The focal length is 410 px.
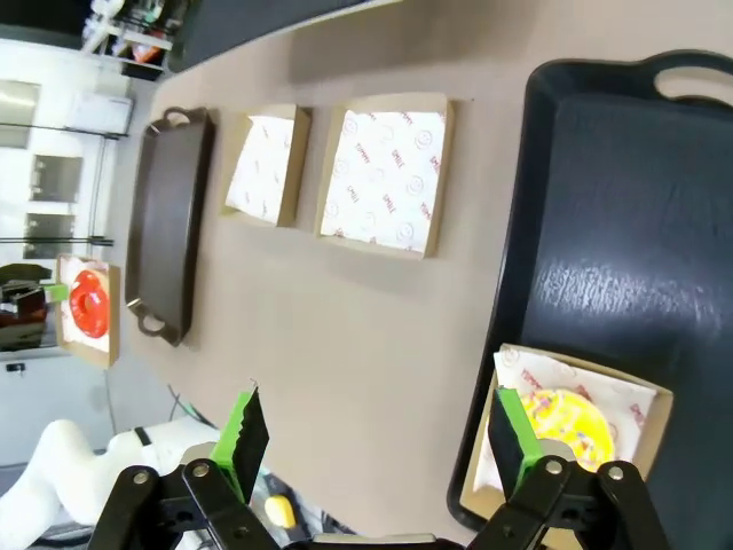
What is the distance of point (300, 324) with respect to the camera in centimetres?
47.5

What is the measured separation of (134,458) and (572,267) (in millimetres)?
813

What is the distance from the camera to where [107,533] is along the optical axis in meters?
0.065

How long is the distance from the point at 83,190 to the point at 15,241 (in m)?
0.833

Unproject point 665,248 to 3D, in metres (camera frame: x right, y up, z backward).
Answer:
(0.211, 0.026, -0.240)

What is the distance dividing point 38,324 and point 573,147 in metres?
4.082

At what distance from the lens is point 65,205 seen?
10.272 ft

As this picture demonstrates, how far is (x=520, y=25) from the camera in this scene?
0.989 feet

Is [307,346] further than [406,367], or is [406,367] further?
[307,346]

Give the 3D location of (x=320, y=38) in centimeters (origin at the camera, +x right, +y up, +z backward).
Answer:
(-5.9, 30.6, -45.3)

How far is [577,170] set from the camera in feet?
0.916

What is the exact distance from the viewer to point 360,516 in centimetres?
42.5

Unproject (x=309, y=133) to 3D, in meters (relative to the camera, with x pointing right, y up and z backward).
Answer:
(-0.067, 0.177, -0.462)

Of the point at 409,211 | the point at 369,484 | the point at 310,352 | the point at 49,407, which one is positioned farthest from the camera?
the point at 49,407

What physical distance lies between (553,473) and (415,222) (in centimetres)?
30.6

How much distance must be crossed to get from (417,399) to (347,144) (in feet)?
0.869

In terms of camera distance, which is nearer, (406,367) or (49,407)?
(406,367)

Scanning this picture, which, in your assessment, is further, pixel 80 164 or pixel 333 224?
pixel 80 164

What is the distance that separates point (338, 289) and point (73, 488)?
0.605 m

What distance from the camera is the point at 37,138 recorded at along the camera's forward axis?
9.083 feet

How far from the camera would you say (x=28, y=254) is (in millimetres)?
2884

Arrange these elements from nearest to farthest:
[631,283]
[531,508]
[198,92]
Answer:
[531,508] < [631,283] < [198,92]

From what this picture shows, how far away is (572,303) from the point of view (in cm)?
28.6
